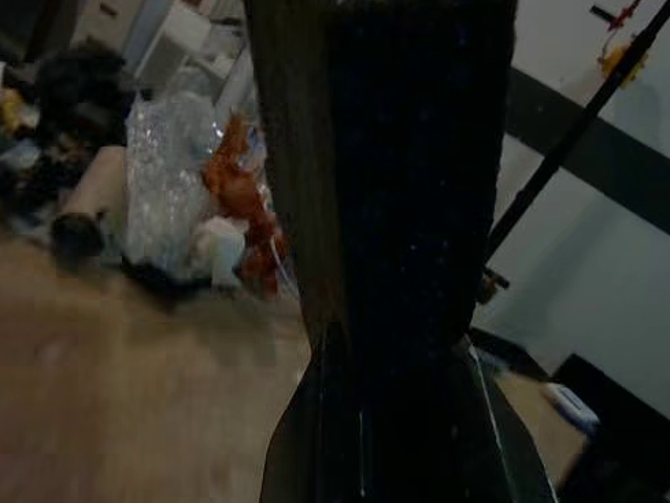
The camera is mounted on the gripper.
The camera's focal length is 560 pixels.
Q: What's the distance from my viewpoint to the foam near (381, 135) in millimeters? Roughly is fine. Use a full sentence.
A: Looking through the camera, the foam near (381, 135) is about 58 mm away.
Q: Does point (25, 104) lie beyond 200 mm of the camera?
A: Yes
Q: Order point (132, 373) and point (84, 457) by distance to the camera: which is closest? Use a full sentence.
A: Of point (132, 373) and point (84, 457), nearest the camera position is point (84, 457).
Q: Measure how far point (41, 211) and the foam near (381, 135) are from each other. (in millimeters) Roughly is fine. Use a full sentence.
A: From point (41, 211) to the foam near (381, 135) it is 373 mm.
Q: Estimate the camera's range to point (232, 433). (in millimeters) Roughly is fine. Use a full sentence.
A: Point (232, 433) is at a depth of 291 mm.
Q: Which has the larger depth value, point (69, 250) or point (115, 442)? Use a full sentence.
A: Between point (115, 442) and point (69, 250), the one that lies farther from the camera is point (69, 250).
Q: distance camera point (41, 211)
(in millimeters) Roughly is fine. Use a full sentence.
A: The camera depth at point (41, 211) is 374 mm.
